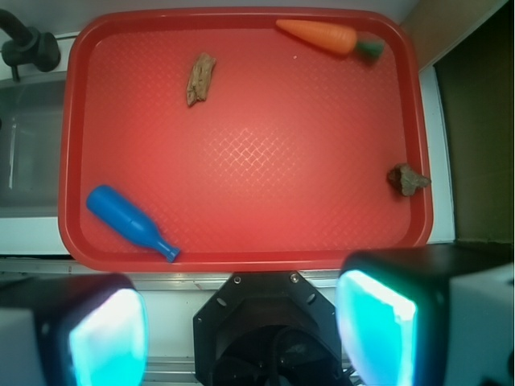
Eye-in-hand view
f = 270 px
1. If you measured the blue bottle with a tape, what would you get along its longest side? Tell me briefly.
11.3 cm end to end.
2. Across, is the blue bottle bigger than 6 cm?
no
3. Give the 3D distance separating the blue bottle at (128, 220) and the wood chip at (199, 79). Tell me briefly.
It's about 17.3 cm.
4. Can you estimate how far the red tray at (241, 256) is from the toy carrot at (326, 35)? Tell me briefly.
Best guess: 27.2 cm.
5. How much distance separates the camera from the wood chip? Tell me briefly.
Somewhere near 29.4 cm.
